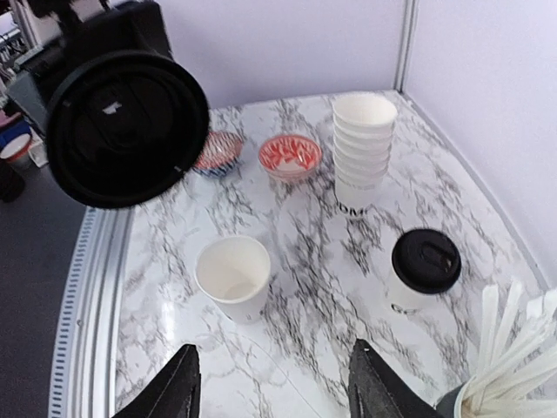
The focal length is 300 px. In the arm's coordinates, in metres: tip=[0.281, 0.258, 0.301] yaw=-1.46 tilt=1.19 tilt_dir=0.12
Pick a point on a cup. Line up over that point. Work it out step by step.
Cup: pixel (232, 269)
Going straight down, the gripper lands at: (282, 410)
Offset right in the image: about -0.061 m
Offset up in the image: about 0.178 m
Image right, in the arm's axes = (cos(yaw), sin(yaw)) = (cos(-1.46), sin(-1.46)) = (0.111, -0.994)
Image up, in the arm's axes = (-sin(yaw), cos(yaw)) = (0.994, 0.111)
Move = offset right * image right + offset up * image up = -0.061 * (0.111, -0.994) + 0.178 * (0.994, 0.111) = (0.170, 0.080) m
New position = tip + move = (0.281, 0.258) + (0.170, 0.080) = (0.451, 0.338) m
Length of the move = sqrt(0.170^2 + 0.080^2) = 0.188 m
Lined up before moving (within 0.02 m)? 0.188 >= 0.02, so no
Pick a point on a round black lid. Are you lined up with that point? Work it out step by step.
Round black lid: pixel (128, 122)
Going straight down, the gripper lands at: (282, 410)
Offset right in the image: about -0.072 m
Offset up in the image: about 0.101 m
Image right, in the arm's axes = (cos(yaw), sin(yaw)) = (cos(-1.46), sin(-1.46)) = (0.111, -0.994)
Image up, in the arm's axes = (-sin(yaw), cos(yaw)) = (0.994, 0.111)
Move = offset right * image right + offset up * image up = -0.072 * (0.111, -0.994) + 0.101 * (0.994, 0.111) = (0.092, 0.083) m
New position = tip + move = (0.281, 0.258) + (0.092, 0.083) = (0.373, 0.341) m
Length of the move = sqrt(0.092^2 + 0.083^2) = 0.124 m
Lined up (within 0.02 m)? 0.124 >= 0.02, so no
